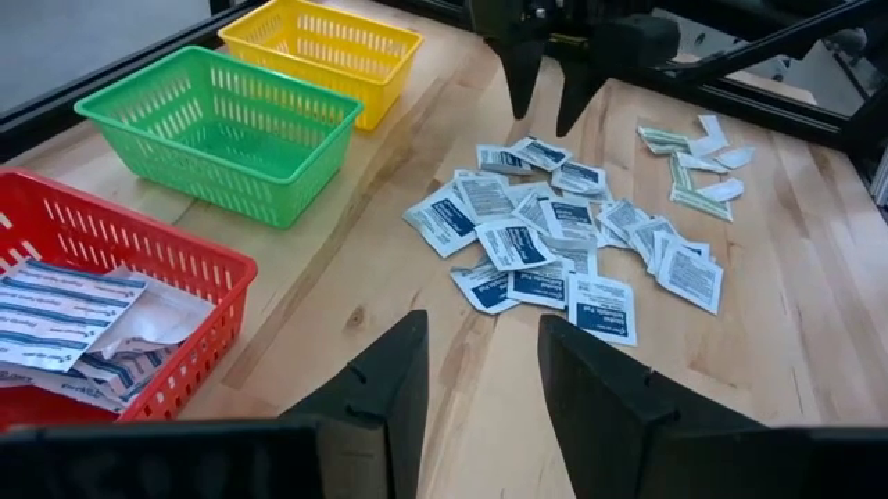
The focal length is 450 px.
Suppose a robot drags the red basket @ (70,229) a little to the right. Relative to the image, is that away from the centre or toward the centre? -> toward the centre
In an unaltered print of this photo, which half, left or right, should you tell a friend to check for the part of the red basket @ (70,229)? -> left
Starting from the centre of the picture, which direction leads away from the striped white-and-blue packet @ (63,304), left or right? -> right
